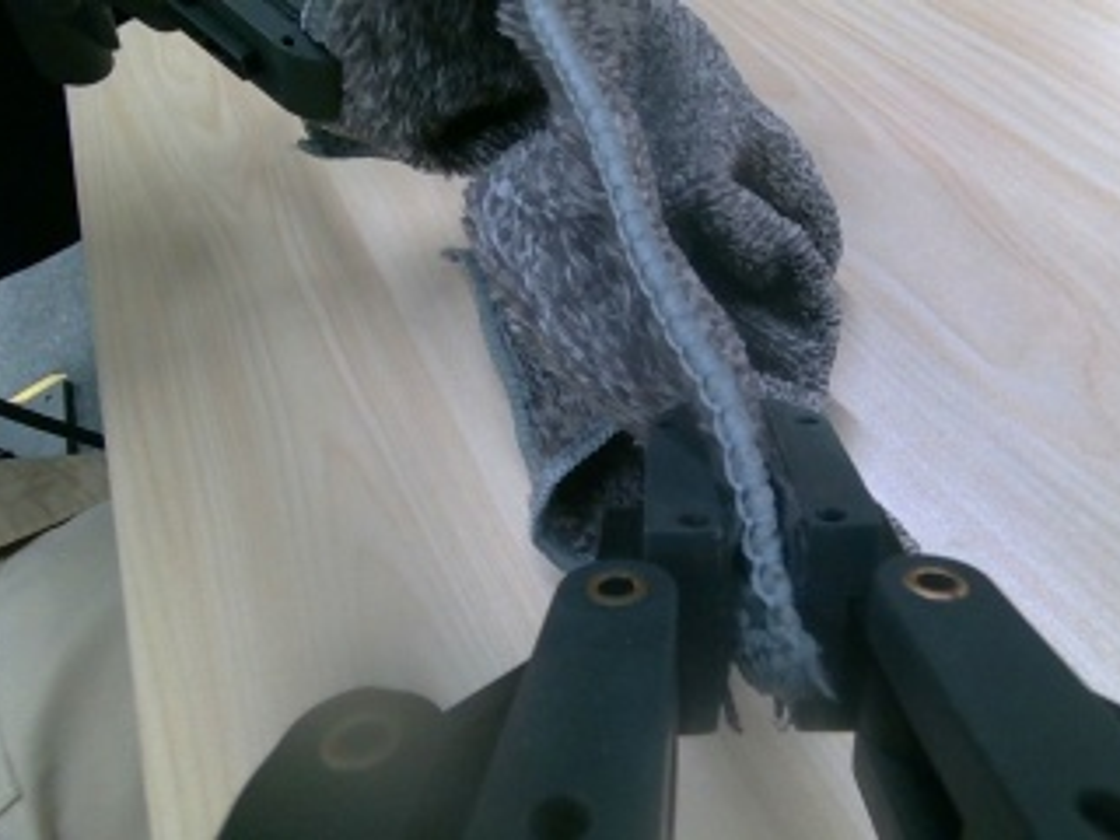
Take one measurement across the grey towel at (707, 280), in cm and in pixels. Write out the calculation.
Actual span ≈ 10.1 cm
Opposite edges: (508, 379), (834, 218)
Apparent span = √((834 − 508)² + (379 − 218)²) = 364 px
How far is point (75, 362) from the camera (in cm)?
145.5
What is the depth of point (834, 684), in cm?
8.0
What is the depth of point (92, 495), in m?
0.348
